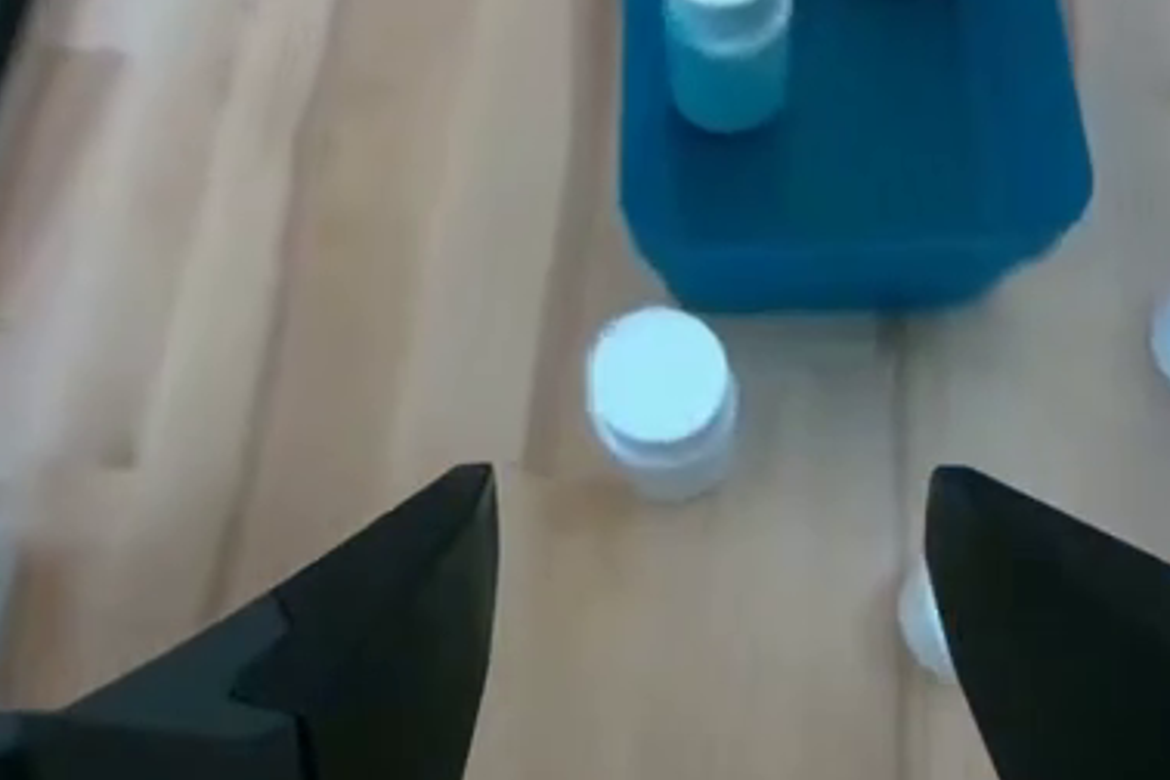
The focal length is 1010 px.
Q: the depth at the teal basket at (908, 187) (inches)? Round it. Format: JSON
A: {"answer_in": 13}
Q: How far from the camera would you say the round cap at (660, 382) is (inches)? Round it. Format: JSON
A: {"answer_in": 10}
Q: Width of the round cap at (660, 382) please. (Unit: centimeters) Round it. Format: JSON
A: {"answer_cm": 4}
